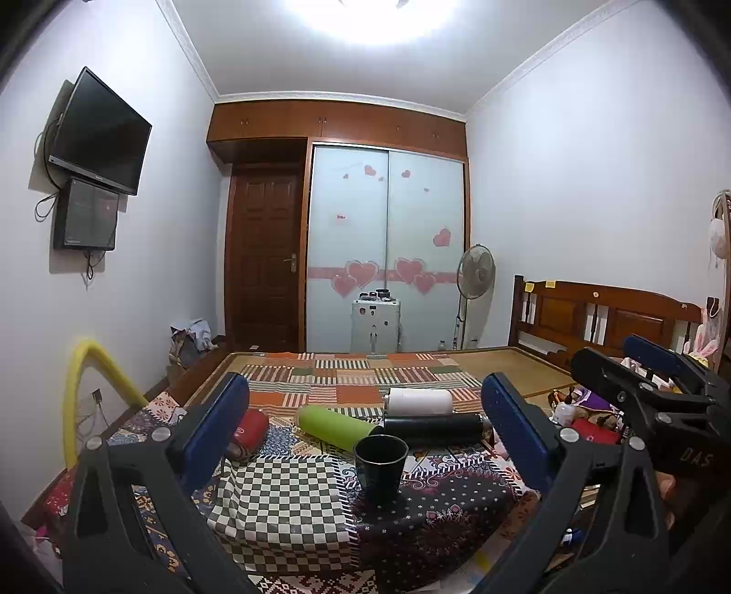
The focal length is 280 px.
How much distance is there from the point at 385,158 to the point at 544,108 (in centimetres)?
148.5

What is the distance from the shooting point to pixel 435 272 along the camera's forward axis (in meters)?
2.533

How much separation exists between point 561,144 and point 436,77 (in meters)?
1.223

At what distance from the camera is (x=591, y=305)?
115.2 centimetres

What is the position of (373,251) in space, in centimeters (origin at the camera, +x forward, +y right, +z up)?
(244.0, 6.6, 36.9)

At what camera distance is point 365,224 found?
7.905 feet

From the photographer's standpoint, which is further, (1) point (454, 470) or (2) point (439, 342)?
(2) point (439, 342)

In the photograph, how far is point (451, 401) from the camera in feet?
1.711

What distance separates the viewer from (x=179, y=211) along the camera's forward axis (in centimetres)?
178.4

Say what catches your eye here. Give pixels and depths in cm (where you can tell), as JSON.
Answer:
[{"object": "red can", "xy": [249, 430], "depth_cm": 41.3}, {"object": "yellow tube", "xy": [72, 388]}, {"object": "small dark cup", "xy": [380, 464]}, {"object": "checkered cloth", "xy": [279, 503], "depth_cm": 29.9}, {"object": "black flask", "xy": [432, 427], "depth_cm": 45.0}, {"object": "white cylinder", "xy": [421, 401], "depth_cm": 51.7}]

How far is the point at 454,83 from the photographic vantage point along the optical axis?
1833 mm

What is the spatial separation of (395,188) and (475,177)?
0.785m

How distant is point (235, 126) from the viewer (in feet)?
6.818

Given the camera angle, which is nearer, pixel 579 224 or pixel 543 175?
pixel 579 224

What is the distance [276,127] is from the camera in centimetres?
215.0

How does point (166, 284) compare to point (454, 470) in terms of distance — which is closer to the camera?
point (454, 470)

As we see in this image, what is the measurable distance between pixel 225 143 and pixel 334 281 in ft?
5.607

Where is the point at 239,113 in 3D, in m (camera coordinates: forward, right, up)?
(2.063, -1.206, 1.721)
